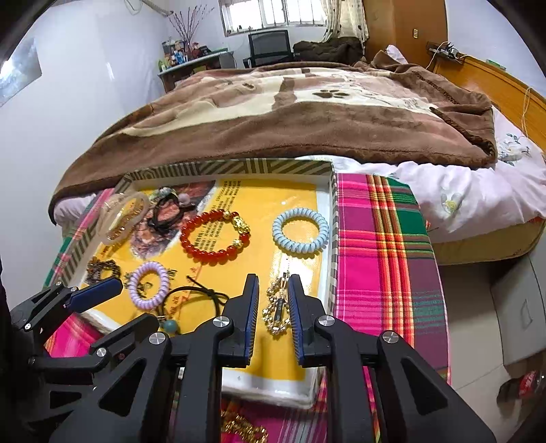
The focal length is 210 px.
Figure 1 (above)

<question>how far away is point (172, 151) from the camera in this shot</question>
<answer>0.464 meters.</answer>
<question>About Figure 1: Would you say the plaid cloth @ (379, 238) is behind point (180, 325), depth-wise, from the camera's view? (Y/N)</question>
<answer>Y.</answer>
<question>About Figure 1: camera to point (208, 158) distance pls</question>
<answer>0.399 meters.</answer>
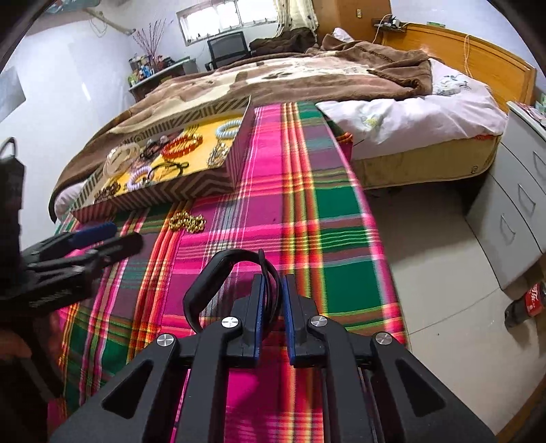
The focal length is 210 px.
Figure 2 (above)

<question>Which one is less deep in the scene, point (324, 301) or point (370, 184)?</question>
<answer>Point (324, 301).</answer>
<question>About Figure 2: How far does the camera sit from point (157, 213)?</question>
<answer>0.224 meters.</answer>
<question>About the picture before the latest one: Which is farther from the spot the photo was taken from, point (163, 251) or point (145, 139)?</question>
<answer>Point (145, 139).</answer>
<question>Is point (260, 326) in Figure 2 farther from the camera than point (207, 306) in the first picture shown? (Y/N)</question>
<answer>N.</answer>
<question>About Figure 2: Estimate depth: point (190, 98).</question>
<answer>0.735 meters.</answer>
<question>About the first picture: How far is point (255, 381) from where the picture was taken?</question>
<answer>0.126 meters.</answer>
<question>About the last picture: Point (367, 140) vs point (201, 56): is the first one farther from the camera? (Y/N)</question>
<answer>N.</answer>
